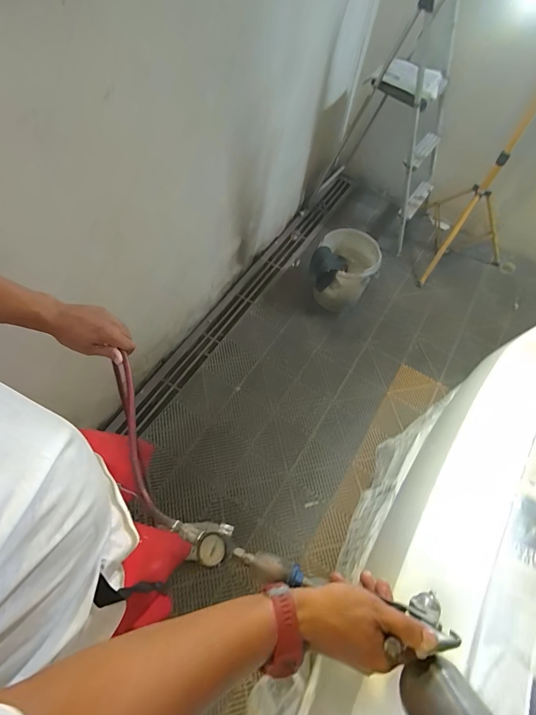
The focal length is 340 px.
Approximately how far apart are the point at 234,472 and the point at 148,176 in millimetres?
1067

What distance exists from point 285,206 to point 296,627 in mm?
1836

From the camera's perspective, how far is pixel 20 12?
2.115 feet

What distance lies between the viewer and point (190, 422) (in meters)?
1.45

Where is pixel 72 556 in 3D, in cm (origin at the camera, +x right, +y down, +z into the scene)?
(-19.8, 20.3, 34.0)

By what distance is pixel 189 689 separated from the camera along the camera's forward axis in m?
0.26

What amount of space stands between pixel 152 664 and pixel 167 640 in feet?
0.07

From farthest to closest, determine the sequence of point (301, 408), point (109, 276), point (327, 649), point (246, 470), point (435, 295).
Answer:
point (435, 295) → point (301, 408) → point (246, 470) → point (109, 276) → point (327, 649)

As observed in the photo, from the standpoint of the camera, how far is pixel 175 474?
4.394 feet

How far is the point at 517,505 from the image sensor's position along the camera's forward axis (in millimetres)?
574

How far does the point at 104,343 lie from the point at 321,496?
1.05 metres

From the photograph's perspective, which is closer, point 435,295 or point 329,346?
point 329,346

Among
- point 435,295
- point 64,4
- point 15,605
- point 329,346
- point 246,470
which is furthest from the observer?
point 435,295

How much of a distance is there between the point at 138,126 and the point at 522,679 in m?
1.22

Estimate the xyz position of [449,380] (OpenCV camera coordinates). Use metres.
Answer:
(0.889, 0.110, 1.624)

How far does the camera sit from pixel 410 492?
2.598 feet

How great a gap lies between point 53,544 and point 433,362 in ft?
5.70

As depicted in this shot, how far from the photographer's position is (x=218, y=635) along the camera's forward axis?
302 millimetres

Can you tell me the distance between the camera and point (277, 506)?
1.29 m

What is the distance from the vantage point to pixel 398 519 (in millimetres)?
781

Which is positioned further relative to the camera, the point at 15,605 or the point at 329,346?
the point at 329,346

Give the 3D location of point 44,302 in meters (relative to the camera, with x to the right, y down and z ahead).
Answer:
(-0.352, -0.087, 0.541)
